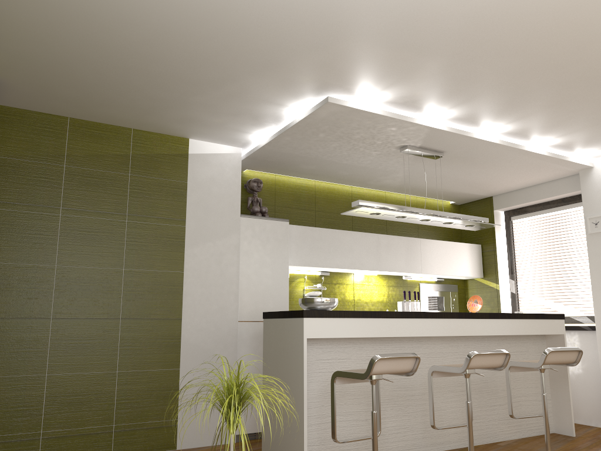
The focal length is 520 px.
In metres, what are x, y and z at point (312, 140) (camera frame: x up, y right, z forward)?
(0.77, 0.11, 4.70)

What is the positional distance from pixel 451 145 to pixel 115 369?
3533 mm

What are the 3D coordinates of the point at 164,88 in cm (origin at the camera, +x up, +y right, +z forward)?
(101, -101, 386)

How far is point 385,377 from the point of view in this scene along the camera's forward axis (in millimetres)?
4168

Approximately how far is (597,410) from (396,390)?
2610 millimetres

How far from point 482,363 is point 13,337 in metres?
3.44

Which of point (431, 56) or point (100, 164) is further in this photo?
point (100, 164)

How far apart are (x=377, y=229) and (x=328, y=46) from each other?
3.46 m

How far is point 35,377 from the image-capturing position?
395cm

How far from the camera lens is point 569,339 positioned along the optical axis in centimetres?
568

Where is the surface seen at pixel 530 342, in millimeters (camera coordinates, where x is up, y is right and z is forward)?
(-1139, 2247, 5091)

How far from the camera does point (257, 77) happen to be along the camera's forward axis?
369cm

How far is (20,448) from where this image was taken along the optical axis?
12.6 ft

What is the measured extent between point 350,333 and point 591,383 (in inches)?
127

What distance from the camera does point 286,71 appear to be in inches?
142

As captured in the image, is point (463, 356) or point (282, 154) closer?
point (463, 356)

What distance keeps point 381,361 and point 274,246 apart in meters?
2.23

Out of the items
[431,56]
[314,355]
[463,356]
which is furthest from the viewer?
[463,356]

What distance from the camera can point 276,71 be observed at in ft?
11.8

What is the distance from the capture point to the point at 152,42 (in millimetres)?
3230

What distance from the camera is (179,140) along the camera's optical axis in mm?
4844

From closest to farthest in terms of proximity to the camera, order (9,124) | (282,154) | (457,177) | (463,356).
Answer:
(9,124) → (463,356) → (282,154) → (457,177)

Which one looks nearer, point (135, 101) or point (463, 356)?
point (135, 101)
